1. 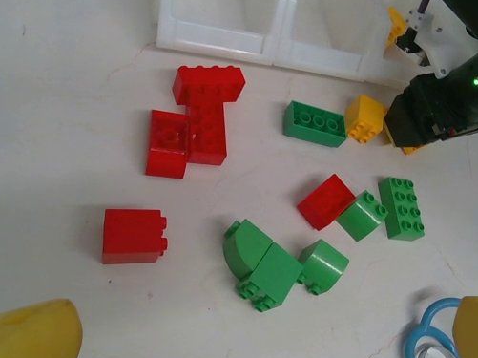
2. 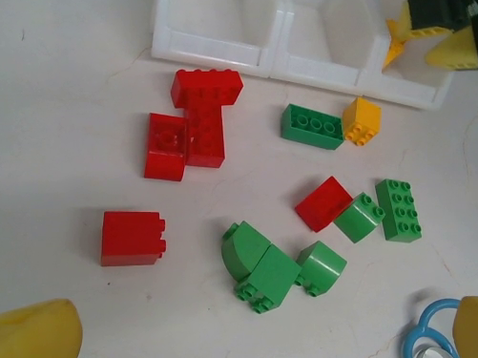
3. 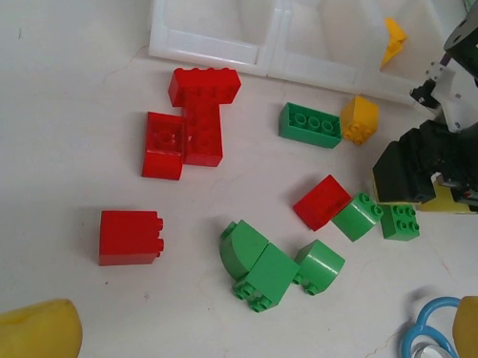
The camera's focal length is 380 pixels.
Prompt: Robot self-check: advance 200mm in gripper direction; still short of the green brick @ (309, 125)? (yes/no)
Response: Yes.

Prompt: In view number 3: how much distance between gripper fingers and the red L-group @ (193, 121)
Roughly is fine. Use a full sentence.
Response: From the end effector fingertips to the red L-group @ (193, 121) it is 262mm.

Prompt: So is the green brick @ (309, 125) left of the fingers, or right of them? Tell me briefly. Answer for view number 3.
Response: The green brick @ (309, 125) lies to the gripper's right.

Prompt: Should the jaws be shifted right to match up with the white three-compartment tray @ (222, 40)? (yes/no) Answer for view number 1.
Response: No.

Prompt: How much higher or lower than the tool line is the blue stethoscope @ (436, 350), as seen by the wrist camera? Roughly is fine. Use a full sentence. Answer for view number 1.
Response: The up/down offset of the blue stethoscope @ (436, 350) from the tool axis, in the gripper's frame, is 223mm down.

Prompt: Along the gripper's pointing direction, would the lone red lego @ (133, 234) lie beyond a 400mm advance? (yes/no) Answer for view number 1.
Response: No.

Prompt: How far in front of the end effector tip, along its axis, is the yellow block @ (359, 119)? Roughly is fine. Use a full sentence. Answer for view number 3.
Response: Looking down the gripper's axis, the fingertips are behind the yellow block @ (359, 119) by 328mm.

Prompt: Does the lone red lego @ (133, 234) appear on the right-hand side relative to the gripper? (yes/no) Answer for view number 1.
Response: No.

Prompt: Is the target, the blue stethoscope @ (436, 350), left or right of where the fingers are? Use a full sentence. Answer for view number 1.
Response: The lateral correction needed for the blue stethoscope @ (436, 350) is to the right.

